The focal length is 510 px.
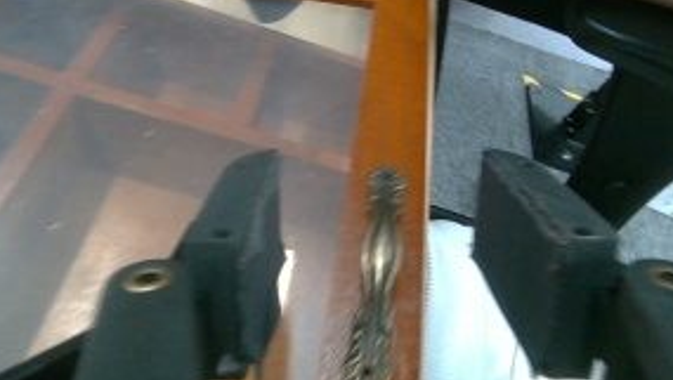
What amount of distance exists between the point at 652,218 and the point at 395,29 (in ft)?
4.645

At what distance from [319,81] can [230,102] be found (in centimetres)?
3.3

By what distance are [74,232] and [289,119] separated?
76 mm

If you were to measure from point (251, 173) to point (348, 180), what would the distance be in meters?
0.075

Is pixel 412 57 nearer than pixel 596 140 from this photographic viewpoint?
Yes

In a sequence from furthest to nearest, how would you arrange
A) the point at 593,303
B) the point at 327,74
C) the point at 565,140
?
1. the point at 565,140
2. the point at 327,74
3. the point at 593,303

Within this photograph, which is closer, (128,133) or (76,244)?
(76,244)

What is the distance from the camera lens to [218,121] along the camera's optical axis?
0.582ft

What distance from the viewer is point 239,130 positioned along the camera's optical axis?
17.6 cm

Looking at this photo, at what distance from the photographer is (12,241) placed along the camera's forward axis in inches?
5.53

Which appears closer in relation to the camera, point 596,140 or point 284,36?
point 284,36

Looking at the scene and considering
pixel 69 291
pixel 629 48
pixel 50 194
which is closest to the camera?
pixel 69 291

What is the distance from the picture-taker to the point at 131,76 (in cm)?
18.4

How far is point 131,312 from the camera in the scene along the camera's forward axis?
0.064 meters

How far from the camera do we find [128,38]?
0.192 m

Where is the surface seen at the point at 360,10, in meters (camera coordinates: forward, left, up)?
(0.206, -0.010, 0.074)

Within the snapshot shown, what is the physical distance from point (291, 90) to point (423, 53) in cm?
5.3

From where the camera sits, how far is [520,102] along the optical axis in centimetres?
153.1

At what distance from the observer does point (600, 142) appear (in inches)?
16.16

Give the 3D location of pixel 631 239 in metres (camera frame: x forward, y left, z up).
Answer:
(1.290, -0.736, -0.122)

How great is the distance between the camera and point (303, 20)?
203 mm

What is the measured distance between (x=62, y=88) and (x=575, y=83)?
1.759 meters

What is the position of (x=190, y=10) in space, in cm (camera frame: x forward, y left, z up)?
(20.3, 5.9, 7.3)
